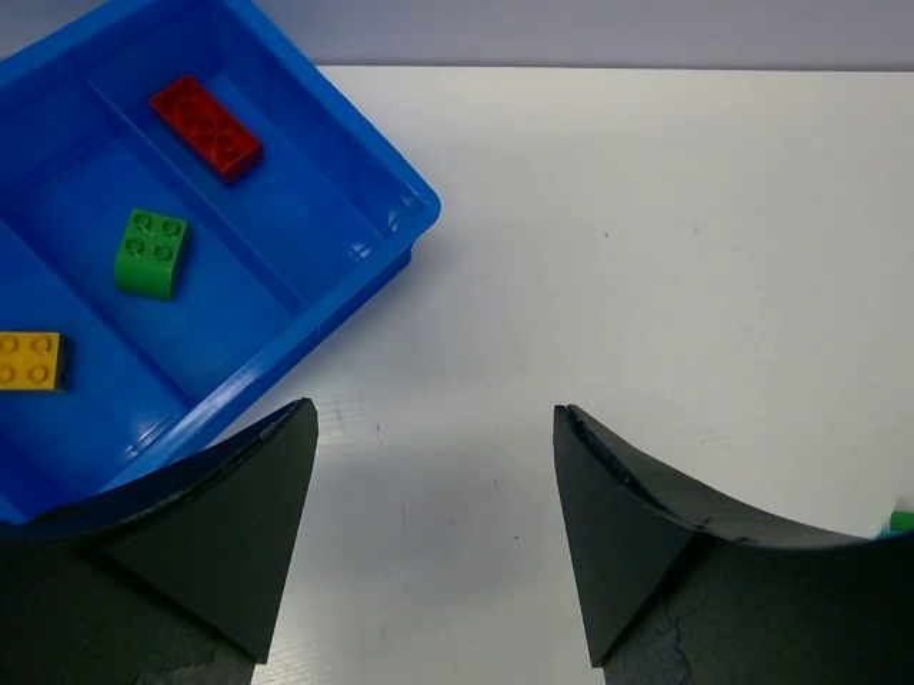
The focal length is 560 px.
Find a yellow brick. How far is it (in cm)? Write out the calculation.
Position in the image: (29, 360)
Edge pixels: (34, 331), (34, 391)
Apparent size = 391 − 331 = 60 px
True size ≈ 3.3 cm
Depth = focal length × true size / apparent size = 560 × 3.3 / 60 = 30.8 cm
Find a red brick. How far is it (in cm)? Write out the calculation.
Position in the image: (207, 126)
Edge pixels: (166, 87), (250, 168)
Apparent size = √((250 − 166)² + (168 − 87)²) = 117 px
True size ≈ 6.9 cm
Depth = focal length × true size / apparent size = 560 × 6.9 / 117 = 33.0 cm
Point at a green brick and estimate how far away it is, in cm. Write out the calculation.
Position in the image: (152, 253)
Edge pixels: (140, 294), (159, 213)
Apparent size = √((159 − 140)² + (294 − 213)²) = 83 px
True size ≈ 4.9 cm
Depth = focal length × true size / apparent size = 560 × 4.9 / 83 = 33.1 cm
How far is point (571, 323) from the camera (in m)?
0.406
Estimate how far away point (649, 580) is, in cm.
7.6
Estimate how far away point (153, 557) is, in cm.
7.0
